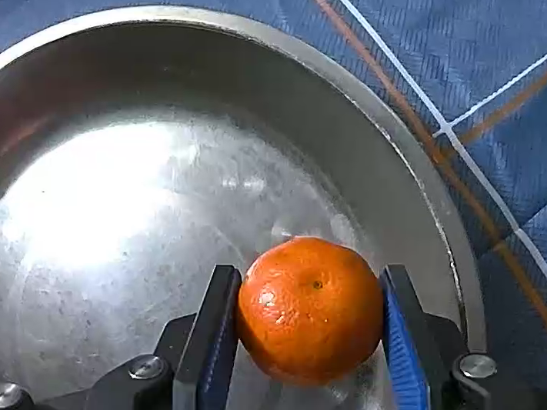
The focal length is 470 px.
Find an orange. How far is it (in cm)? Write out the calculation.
Pixel: (308, 297)
Opposite edges: (238, 311), (382, 311)
Size in the image = 382 - 238 = 144 px
Real size: about 3.2 cm
Depth = focal length * real size / size in the image = 470 * 3.2 / 144 = 10.4 cm
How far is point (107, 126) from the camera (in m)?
0.17
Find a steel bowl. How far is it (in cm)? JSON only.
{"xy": [65, 211], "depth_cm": 16.7}
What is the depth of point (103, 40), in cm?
15.9
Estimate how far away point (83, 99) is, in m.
0.17
